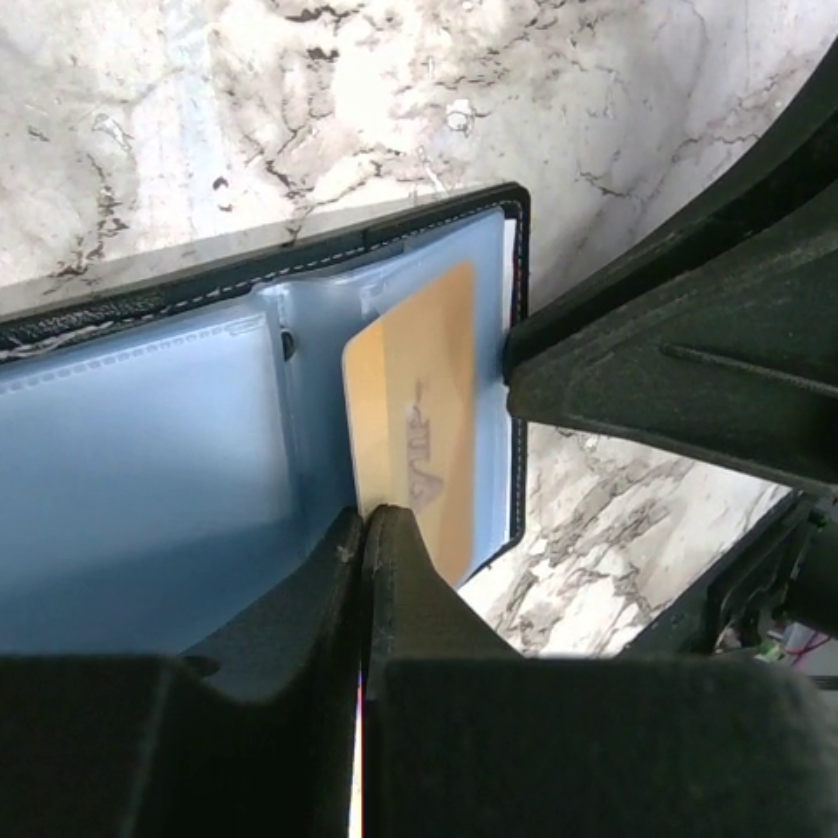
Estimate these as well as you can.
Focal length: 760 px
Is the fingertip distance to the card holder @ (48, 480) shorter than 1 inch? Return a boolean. false
